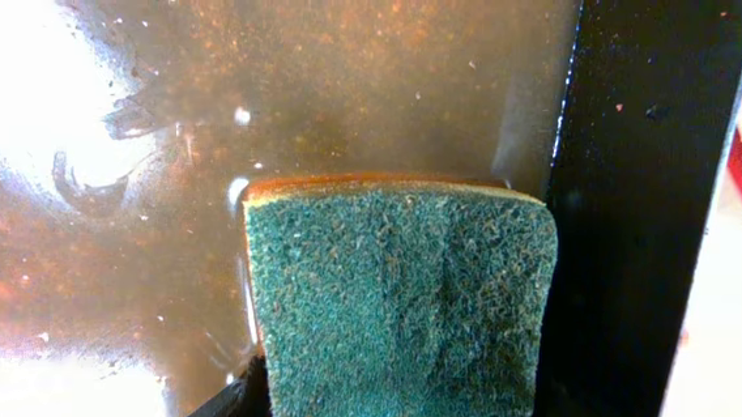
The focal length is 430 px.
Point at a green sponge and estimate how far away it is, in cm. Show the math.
Pixel: (400, 326)
Edges: (256, 322), (541, 322)
Apparent size = 541 - 256 = 285 px
True size ≈ 5.1 cm
Depth = focal length × true size / apparent size = 430 × 5.1 / 285 = 7.7 cm
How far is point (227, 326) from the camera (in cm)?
9.1
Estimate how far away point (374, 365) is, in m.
0.077
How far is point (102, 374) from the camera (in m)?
0.086
